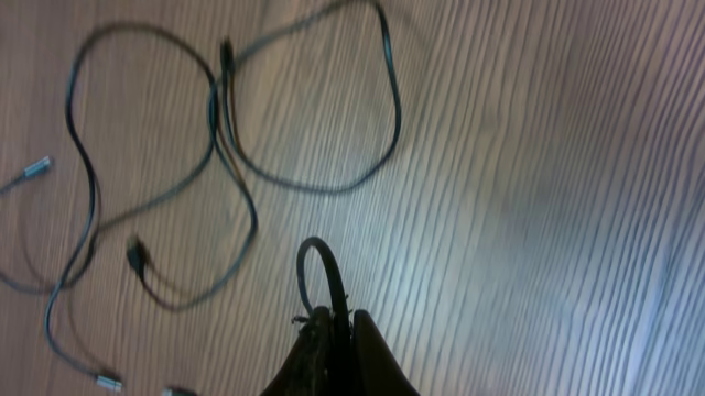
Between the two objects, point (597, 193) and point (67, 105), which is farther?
point (67, 105)

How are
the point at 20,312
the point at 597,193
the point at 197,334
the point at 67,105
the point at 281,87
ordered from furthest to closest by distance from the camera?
the point at 20,312
the point at 67,105
the point at 197,334
the point at 281,87
the point at 597,193

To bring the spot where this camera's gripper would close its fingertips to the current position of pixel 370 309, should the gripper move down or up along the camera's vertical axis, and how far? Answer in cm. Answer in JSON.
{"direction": "down", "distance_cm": 7.0}

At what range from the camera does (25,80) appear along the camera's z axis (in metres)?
0.428

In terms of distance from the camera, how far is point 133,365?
0.408 m

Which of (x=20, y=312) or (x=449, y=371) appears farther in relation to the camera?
(x=20, y=312)

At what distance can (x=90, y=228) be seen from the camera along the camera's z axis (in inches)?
16.30

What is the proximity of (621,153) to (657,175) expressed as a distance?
0.029 m

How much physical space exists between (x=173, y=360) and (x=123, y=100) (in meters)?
0.293

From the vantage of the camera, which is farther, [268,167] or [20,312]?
[20,312]

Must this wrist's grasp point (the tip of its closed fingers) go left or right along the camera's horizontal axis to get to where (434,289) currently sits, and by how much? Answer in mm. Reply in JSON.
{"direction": "right", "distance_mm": 75}

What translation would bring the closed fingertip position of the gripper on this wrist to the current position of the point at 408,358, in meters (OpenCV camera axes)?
(0.054, 0.113, 0.229)

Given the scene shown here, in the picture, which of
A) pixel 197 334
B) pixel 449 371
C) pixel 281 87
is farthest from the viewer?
pixel 197 334

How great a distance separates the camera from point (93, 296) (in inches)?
16.48

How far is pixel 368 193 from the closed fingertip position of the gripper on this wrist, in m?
0.234

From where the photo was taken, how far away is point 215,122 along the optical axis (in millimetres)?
362

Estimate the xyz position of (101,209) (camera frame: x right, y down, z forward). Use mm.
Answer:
(-285, 15, 408)

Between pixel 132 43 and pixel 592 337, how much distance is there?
0.523 meters

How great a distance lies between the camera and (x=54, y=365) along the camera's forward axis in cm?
44.1

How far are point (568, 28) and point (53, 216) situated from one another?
1.876 feet

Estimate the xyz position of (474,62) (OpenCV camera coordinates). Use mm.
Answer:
(103, -111, 295)

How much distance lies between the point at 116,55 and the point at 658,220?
1.757 feet

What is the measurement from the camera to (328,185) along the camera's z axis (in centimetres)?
33.4

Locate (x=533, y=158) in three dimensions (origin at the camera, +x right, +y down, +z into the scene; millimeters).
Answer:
(149, -30, 288)

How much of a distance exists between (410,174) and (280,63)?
0.163m

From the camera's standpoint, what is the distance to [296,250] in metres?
0.347

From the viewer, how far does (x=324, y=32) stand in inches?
12.88
